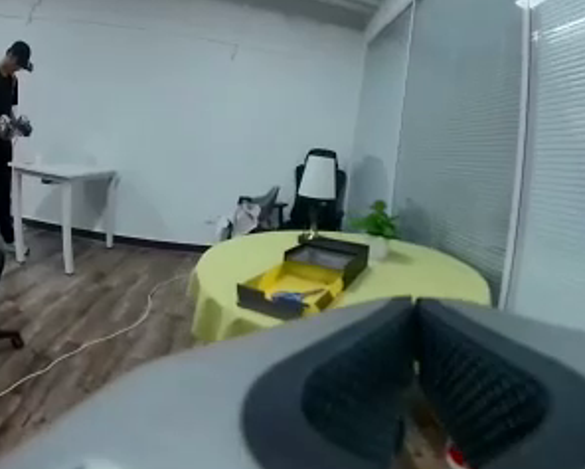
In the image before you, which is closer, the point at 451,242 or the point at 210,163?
the point at 451,242

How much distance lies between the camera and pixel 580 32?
0.475 meters

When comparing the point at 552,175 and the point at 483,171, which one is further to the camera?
the point at 483,171

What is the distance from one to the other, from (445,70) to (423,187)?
2.194 feet

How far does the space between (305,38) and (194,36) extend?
117.0cm

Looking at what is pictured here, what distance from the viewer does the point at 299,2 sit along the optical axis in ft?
8.867

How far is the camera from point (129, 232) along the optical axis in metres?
3.198

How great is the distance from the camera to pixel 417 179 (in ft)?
5.191

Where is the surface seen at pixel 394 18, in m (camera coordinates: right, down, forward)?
(0.738, -1.767, 1.931)

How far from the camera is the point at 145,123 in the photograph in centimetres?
294.4

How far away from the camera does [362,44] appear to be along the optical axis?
9.335ft

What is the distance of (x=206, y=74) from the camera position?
2.857 metres

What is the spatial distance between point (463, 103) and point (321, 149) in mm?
2072

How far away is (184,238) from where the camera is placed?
128.24 inches

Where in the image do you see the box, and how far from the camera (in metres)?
(291, 281), 0.918 metres

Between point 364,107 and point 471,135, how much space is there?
1702mm

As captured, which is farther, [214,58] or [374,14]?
[214,58]

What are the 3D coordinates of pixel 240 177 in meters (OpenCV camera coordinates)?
(-0.544, -0.563, 3.134)
